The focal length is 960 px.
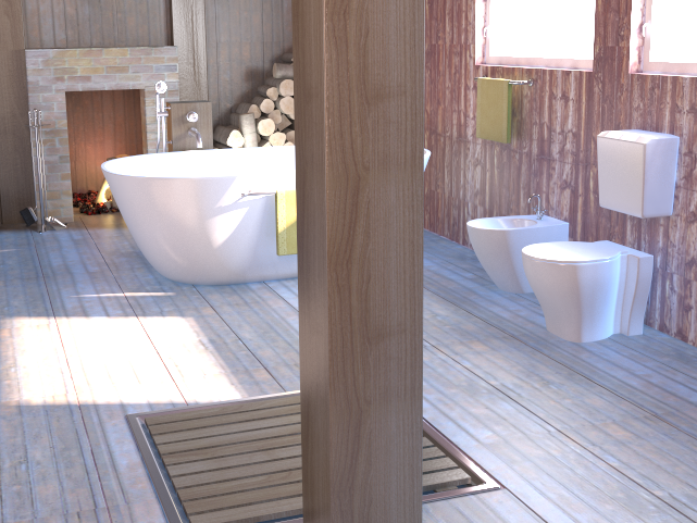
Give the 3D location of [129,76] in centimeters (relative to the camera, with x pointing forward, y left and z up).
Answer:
(717, 165, 140)

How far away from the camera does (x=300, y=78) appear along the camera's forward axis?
242cm

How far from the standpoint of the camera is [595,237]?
494cm

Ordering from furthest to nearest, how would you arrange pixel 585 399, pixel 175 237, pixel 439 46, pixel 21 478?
pixel 439 46, pixel 175 237, pixel 585 399, pixel 21 478

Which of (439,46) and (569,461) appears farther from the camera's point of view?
(439,46)

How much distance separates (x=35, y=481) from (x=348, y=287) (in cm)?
135

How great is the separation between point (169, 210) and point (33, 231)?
2.29 metres

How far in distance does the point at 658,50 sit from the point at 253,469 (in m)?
2.83

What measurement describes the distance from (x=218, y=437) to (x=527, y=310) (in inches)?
81.0

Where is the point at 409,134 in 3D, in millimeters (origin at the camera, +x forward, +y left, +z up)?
(2354, -148, 311)

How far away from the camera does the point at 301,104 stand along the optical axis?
2.44 meters

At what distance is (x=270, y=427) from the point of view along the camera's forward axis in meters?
3.45

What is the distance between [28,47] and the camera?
7061 mm

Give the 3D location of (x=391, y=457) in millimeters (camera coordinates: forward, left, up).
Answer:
(2533, -112, -507)

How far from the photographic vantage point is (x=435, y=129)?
6.58 metres

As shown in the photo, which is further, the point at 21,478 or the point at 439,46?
the point at 439,46

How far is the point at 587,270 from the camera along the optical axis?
13.9 feet

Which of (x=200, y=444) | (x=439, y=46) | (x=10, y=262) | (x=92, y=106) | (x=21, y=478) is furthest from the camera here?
(x=92, y=106)

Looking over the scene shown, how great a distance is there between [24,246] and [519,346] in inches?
144

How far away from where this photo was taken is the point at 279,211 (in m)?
5.14

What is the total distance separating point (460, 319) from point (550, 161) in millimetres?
1121

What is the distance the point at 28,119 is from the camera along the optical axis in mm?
7086

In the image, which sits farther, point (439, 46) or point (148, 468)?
point (439, 46)
